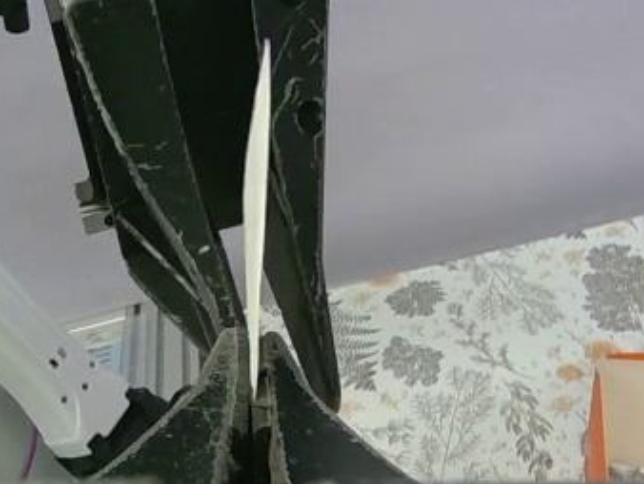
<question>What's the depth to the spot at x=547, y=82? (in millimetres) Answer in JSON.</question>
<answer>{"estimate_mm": 810}</answer>
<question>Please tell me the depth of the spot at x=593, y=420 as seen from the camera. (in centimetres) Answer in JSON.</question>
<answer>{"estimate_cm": 52.3}</answer>
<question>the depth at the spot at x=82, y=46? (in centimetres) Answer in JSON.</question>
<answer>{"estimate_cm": 17.3}</answer>
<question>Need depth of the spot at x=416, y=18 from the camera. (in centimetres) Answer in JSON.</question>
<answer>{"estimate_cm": 74.5}</answer>
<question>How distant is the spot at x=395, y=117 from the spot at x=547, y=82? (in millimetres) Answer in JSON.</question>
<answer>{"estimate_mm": 164}</answer>
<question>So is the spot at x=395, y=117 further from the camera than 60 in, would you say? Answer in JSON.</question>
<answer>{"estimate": false}</answer>
